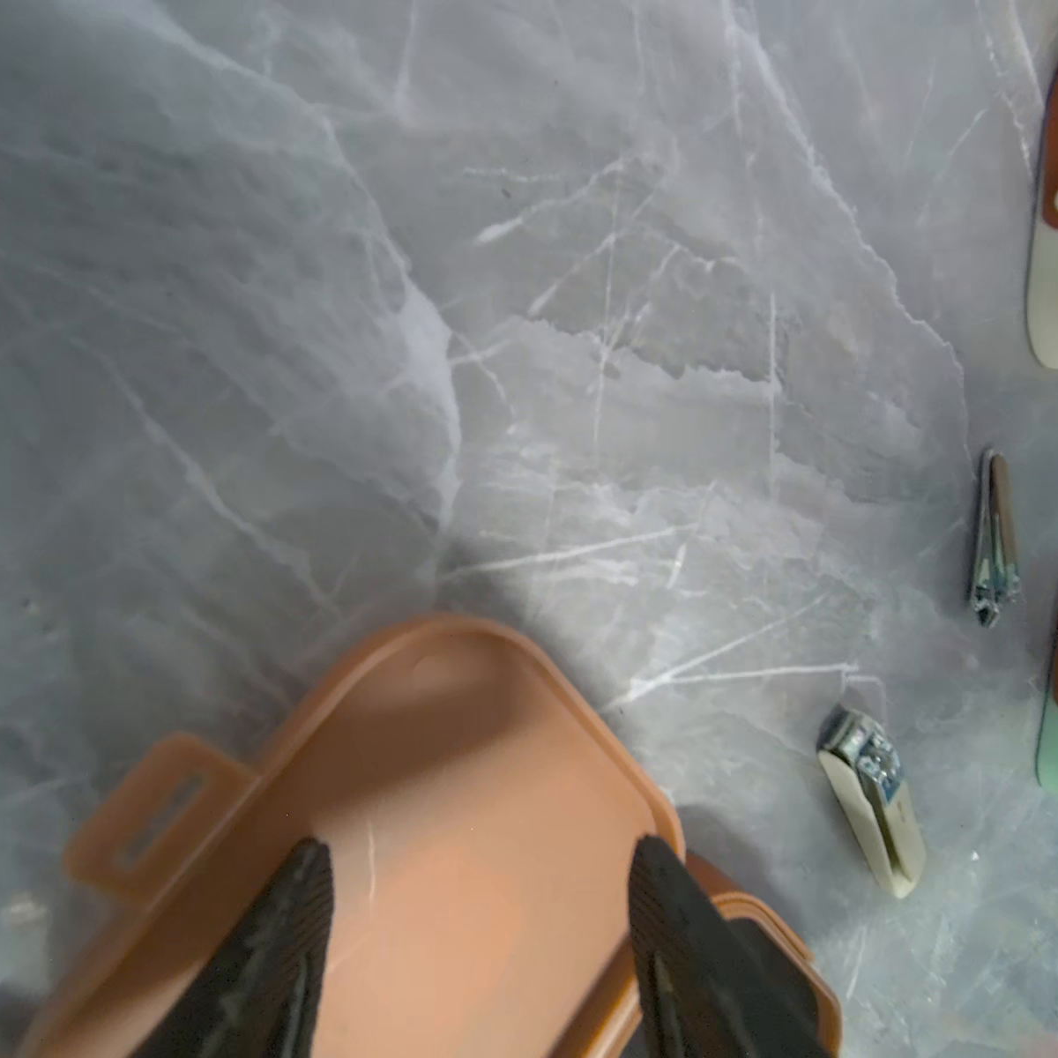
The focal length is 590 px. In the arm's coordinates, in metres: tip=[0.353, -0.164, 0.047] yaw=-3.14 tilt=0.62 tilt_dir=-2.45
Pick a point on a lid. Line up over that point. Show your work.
Lid: at (452, 778)
Where the gripper would land: (433, 797)
Gap right in the image ≈ 0.005 m
Gap up in the image ≈ 0.002 m
Image right, in the arm's axes = (cos(yaw), sin(yaw)) = (cos(-3.14), sin(-3.14)) = (-1.000, -0.002)
Image up, in the arm's axes = (-sin(yaw), cos(yaw)) = (0.002, -1.000)
Move = gap right × image right + gap up × image up = 0.005 × (-1.000, -0.002) + 0.002 × (0.002, -1.000) = (-0.005, -0.002) m
Goal = tip + move = (0.353, -0.164) + (-0.005, -0.002) = (0.348, -0.166) m
Distance to move = √((-0.005)² + (-0.002)²) = 0.005 m
Lined up before moving (within 0.02 m)? 0.005 < 0.02, so yes
